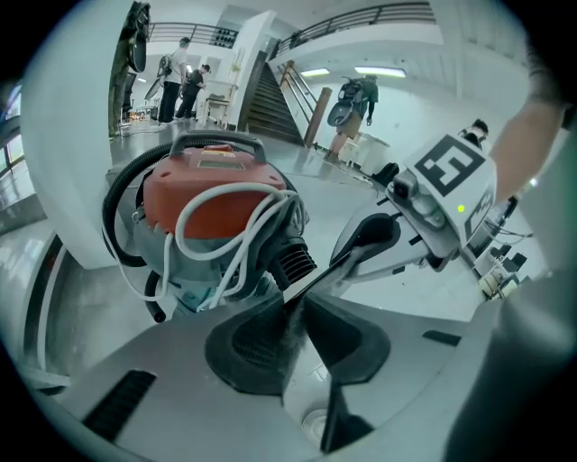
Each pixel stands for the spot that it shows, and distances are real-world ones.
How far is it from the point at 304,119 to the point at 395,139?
197.6 cm

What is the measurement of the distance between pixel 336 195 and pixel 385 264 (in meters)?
0.688

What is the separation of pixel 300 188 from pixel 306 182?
100 mm

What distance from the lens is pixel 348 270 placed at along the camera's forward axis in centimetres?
13.1

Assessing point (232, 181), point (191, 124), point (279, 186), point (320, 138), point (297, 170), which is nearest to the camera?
point (232, 181)

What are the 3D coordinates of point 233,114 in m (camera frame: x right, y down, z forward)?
(-0.846, -1.700, 1.565)

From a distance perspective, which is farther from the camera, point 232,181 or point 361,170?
point 361,170

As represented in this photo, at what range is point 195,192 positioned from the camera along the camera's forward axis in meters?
0.114

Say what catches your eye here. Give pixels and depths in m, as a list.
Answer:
- staircase [269, 106]: 2.261 m

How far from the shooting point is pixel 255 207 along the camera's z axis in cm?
14.2

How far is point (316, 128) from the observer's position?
2.277 meters

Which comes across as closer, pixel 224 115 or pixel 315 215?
pixel 315 215

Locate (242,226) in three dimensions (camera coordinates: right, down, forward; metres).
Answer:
(-0.054, -0.002, 0.145)

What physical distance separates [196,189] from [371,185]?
1830mm

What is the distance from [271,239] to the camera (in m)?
0.153

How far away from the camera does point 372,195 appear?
43.63 inches

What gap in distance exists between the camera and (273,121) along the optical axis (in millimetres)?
2247

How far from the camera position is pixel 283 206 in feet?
0.490
